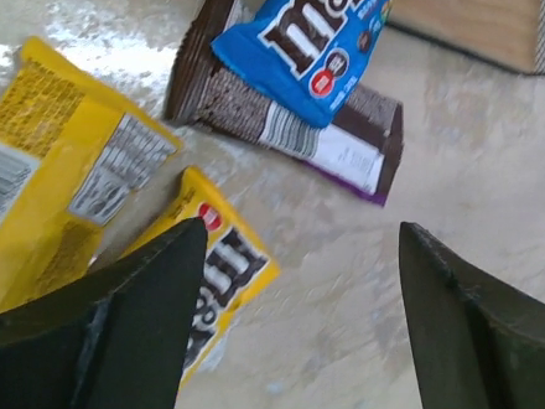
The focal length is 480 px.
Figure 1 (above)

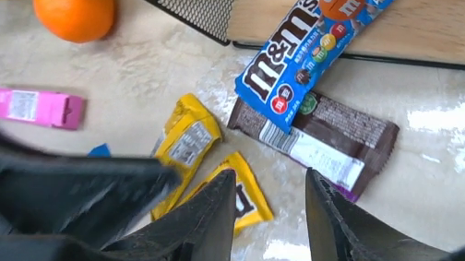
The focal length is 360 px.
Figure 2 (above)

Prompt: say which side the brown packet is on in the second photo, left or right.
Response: right

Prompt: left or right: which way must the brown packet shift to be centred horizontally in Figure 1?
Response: left

